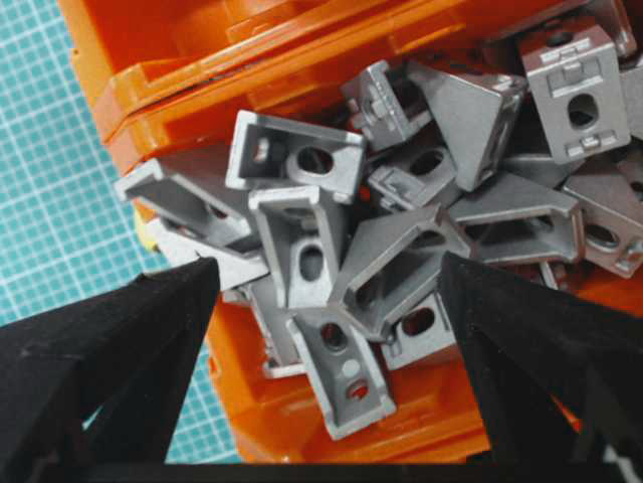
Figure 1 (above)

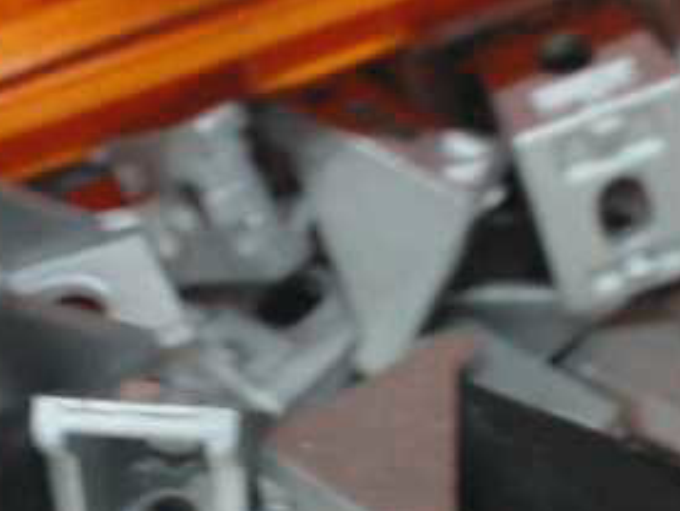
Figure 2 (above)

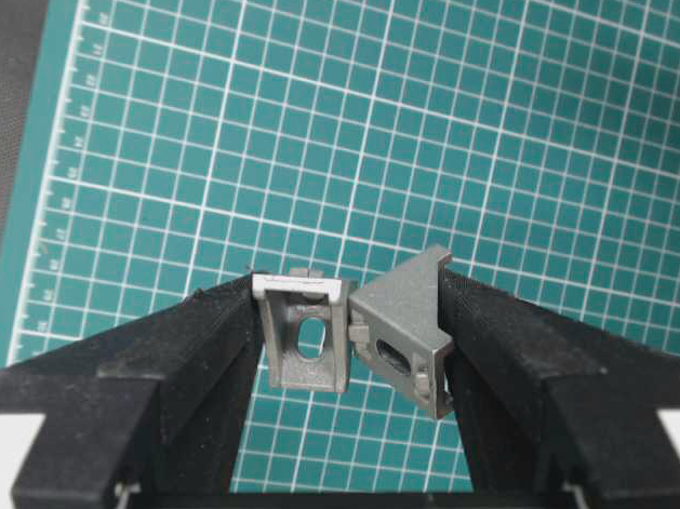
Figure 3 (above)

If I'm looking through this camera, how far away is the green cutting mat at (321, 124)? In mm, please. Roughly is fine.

238 millimetres.

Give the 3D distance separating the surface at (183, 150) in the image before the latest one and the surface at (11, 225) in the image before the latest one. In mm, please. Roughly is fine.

23 millimetres.

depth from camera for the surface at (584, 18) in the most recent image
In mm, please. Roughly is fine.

258 millimetres.

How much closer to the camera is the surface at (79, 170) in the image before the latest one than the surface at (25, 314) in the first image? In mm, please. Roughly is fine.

271 millimetres.

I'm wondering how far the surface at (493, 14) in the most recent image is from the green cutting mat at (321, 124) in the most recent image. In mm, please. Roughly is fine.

74 millimetres.

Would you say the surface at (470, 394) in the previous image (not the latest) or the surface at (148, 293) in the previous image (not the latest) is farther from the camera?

The surface at (148, 293) in the previous image (not the latest).

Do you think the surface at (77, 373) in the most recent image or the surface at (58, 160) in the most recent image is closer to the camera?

The surface at (77, 373) in the most recent image.

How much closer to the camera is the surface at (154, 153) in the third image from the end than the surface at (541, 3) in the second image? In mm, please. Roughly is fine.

40 millimetres.

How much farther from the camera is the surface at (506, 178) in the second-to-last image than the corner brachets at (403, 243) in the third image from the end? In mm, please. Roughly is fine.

38 millimetres.

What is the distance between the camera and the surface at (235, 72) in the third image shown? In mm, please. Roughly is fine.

230 millimetres.

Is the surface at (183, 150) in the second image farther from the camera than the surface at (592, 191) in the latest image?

No.

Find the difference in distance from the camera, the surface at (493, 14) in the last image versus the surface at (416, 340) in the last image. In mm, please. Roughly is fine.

128 millimetres.

